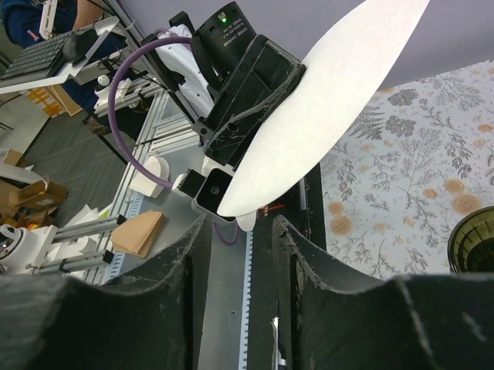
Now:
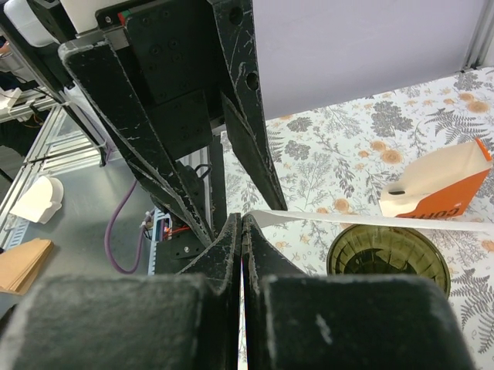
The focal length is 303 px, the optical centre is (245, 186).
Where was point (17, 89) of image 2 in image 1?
[127, 79]
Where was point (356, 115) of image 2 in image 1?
[477, 82]
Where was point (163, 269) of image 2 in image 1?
[260, 243]
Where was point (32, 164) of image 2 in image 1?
[143, 145]
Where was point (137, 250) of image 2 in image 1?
[235, 225]
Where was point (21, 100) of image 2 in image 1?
[131, 89]
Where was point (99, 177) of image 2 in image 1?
[199, 156]
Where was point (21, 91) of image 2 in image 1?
[131, 80]
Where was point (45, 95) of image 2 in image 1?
[150, 82]
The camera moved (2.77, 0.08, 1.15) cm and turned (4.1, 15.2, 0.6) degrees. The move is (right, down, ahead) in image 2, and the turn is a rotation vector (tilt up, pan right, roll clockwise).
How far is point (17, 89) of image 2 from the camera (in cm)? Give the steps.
Match in image 1: (127, 79)
Lens distortion: small
With the camera's turn undone = (127, 79) rotated by (-4.1, -15.2, -0.6) degrees = (24, 90)
Shift in x = 24 - 17 = 7 px, too small to triangulate
Depth ≈ 122.5 cm
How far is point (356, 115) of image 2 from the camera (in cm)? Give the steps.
Match in image 1: (477, 82)
Lens distortion: small
With the camera's turn undone = (477, 82) rotated by (-4.1, -15.2, -0.6) degrees = (365, 117)
Shift in x = 365 - 356 = 9 px, too small to triangulate
Depth ≈ 72.8 cm
